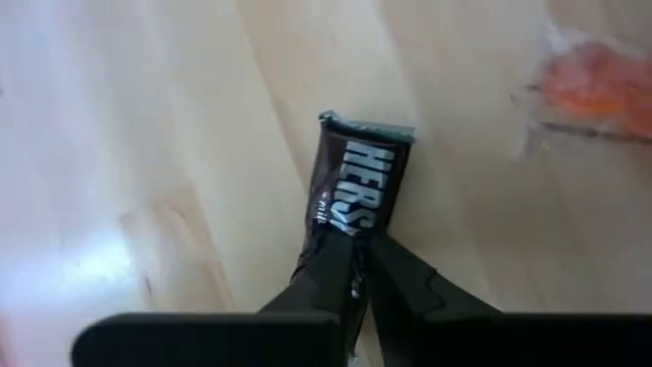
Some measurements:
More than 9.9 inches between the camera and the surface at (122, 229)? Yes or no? No.
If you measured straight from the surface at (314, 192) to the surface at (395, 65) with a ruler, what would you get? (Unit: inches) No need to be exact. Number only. 2
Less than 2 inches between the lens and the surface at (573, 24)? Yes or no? No.
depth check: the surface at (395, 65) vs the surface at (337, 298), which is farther surface at (395, 65)
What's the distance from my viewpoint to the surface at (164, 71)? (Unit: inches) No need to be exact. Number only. 5
